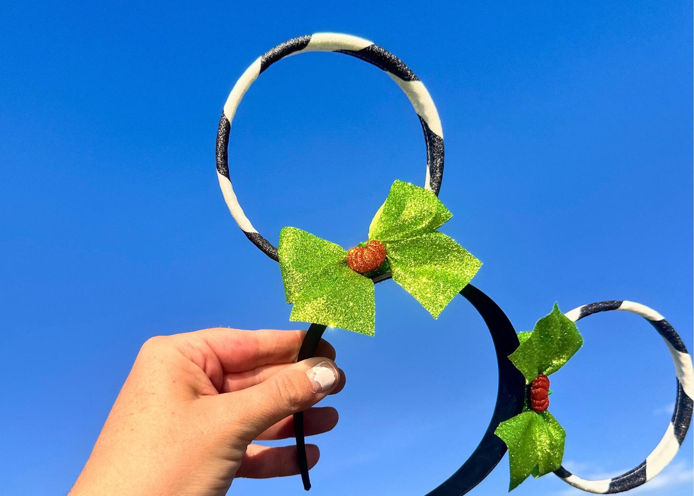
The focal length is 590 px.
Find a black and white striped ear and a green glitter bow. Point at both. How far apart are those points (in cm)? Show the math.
Black and white striped ear: pixel (347, 49), depth ≈ 31.6 cm
Green glitter bow: pixel (404, 260), depth ≈ 29.9 cm
Gap in the image plane ≈ 11.5 cm
Depth gap = 31.6 − 29.9 = 1.7 cm
Distance = √(gap in the image plane² + depth gap²) = √(11.5² + 1.7²) = 11.6 cm
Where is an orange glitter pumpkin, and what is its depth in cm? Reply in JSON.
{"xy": [366, 257], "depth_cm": 29.3}
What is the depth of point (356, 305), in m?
0.276
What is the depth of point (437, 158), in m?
0.333
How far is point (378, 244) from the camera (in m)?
0.299
